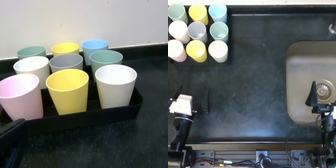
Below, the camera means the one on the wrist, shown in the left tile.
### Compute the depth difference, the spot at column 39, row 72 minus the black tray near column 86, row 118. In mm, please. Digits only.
59

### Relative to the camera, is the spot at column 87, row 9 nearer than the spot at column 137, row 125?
no

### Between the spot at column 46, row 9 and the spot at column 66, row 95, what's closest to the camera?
spot at column 66, row 95

